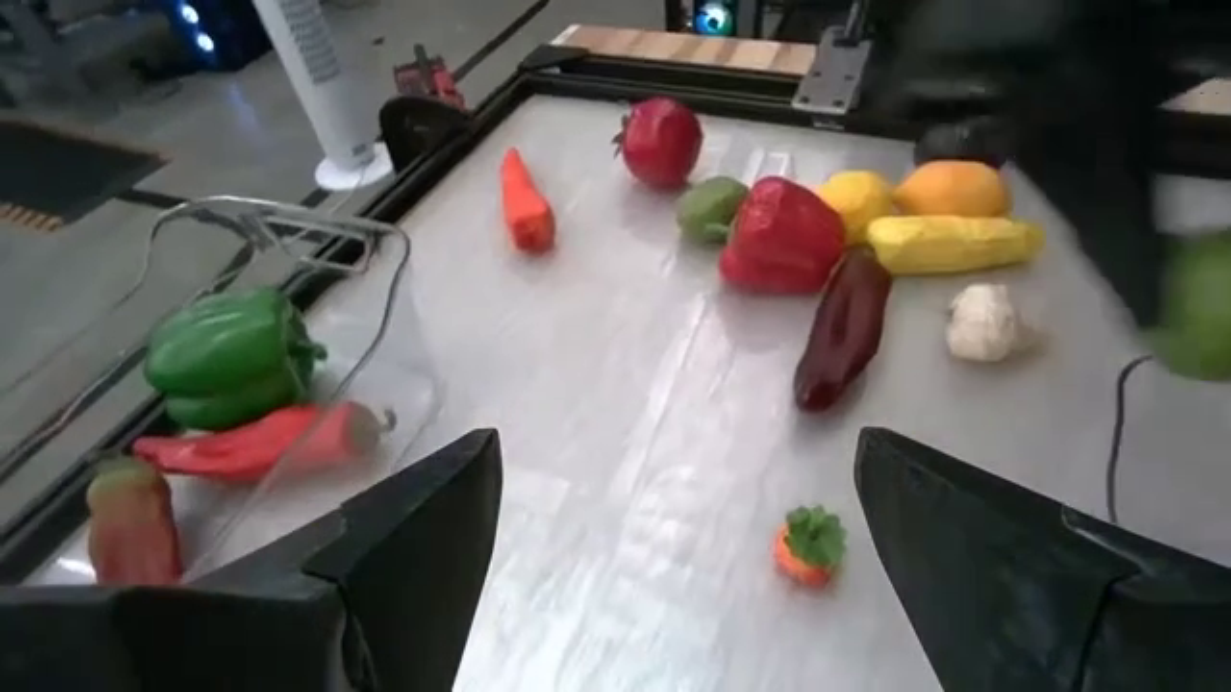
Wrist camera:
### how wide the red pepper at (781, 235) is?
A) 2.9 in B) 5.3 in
A

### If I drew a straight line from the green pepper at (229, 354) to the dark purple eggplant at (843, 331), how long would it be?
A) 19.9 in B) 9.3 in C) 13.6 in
C

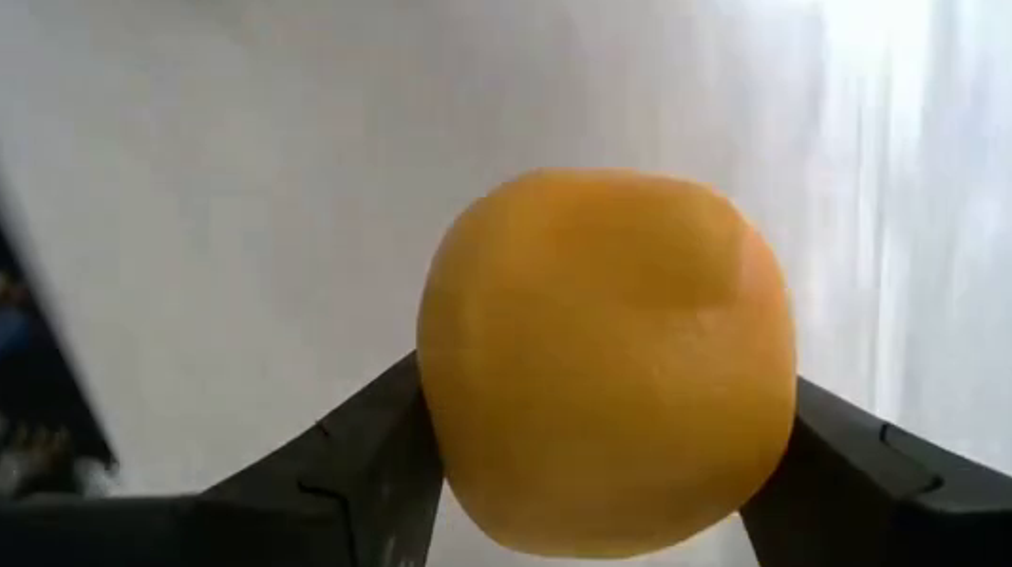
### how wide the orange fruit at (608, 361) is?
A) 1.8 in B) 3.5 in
A

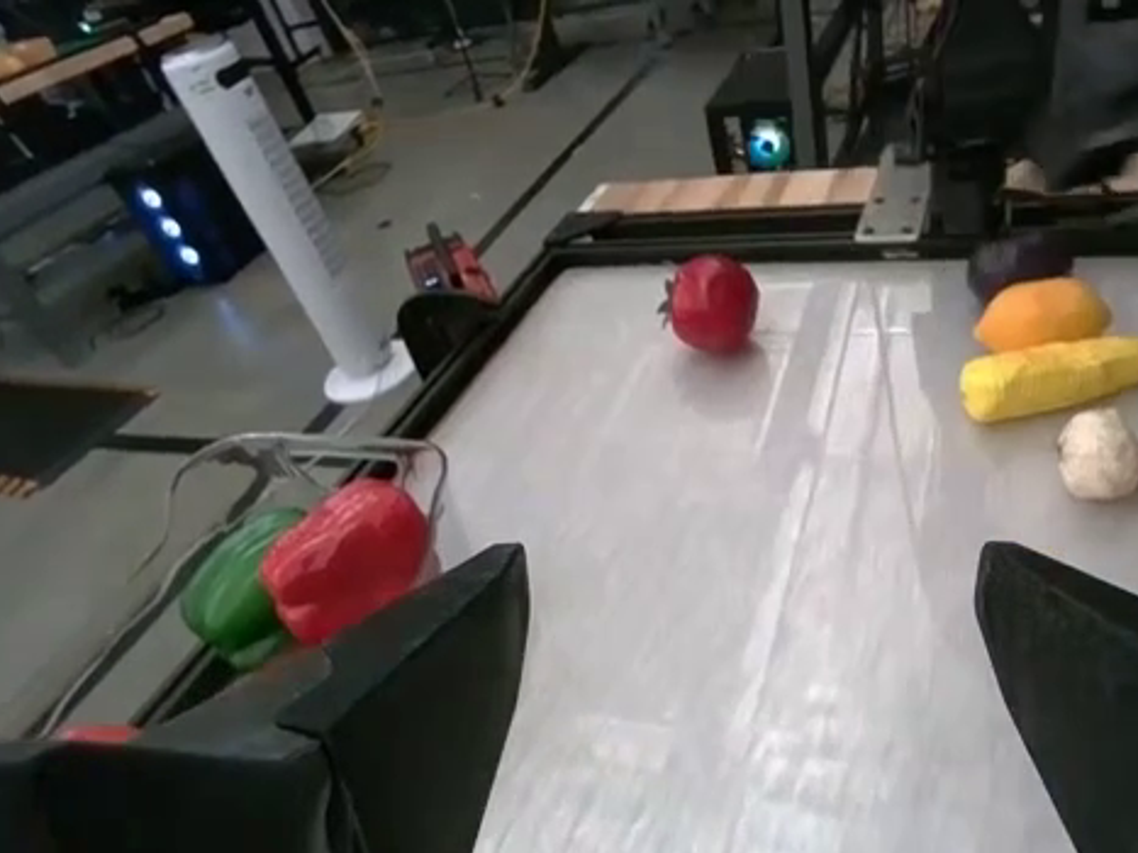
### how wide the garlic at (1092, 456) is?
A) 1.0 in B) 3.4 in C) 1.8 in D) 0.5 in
C

